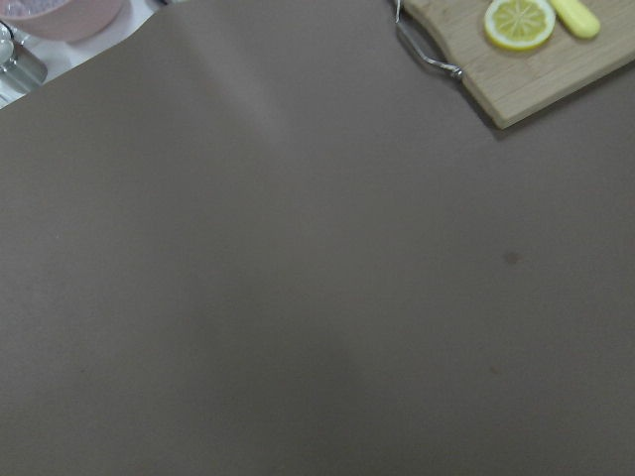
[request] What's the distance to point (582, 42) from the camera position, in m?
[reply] 0.393
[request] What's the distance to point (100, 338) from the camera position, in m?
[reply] 0.417
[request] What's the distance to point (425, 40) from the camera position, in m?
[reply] 0.437
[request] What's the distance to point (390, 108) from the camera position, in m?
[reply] 0.425
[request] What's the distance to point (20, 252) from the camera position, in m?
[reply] 0.449
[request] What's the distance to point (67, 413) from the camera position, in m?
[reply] 0.406
